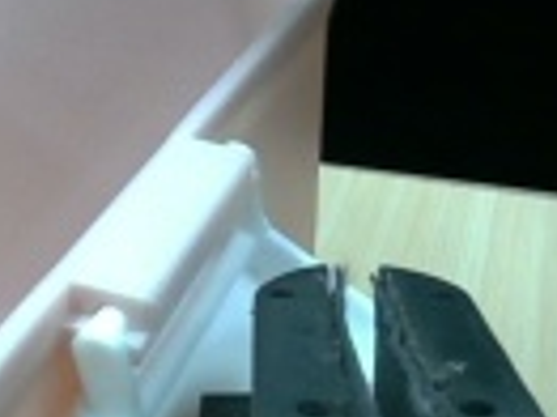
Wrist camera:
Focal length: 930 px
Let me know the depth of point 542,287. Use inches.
12.1 inches.
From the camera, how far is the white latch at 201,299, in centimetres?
9.4 centimetres.
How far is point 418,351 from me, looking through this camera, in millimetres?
87 millimetres.
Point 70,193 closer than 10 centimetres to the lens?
Nope.
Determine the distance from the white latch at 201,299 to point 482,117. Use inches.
31.2 inches.
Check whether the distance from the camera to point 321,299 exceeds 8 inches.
Nope.
